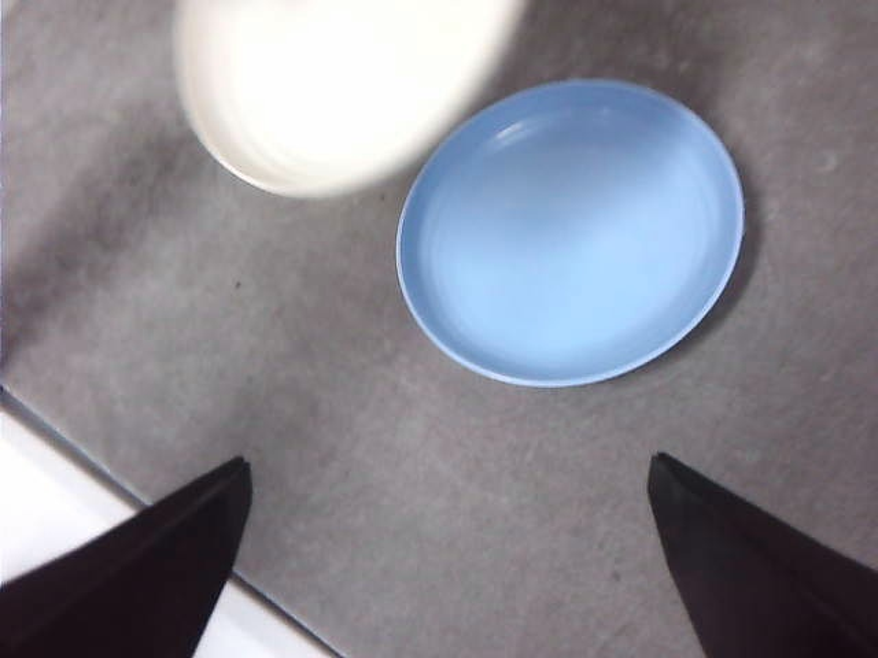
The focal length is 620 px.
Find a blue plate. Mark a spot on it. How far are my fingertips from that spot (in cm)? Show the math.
Where the fingertips would meet: pixel (454, 475), depth ≈ 12.3 cm
Blue plate: pixel (571, 226), depth ≈ 38.3 cm
Ahead = object depth − fingertip depth = 38.3 − 12.3 = 26.0 cm
Right of the fingertips ≈ 7.4 cm
Down from the fingertips ≈ -9.2 cm
Total distance = √(ahead² + right² + down²) = √(26.0² + 7.4² + (-9.2)²) = 28.6 cm
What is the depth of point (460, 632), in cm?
32.2
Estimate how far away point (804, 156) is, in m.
0.362
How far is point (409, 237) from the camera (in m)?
0.395
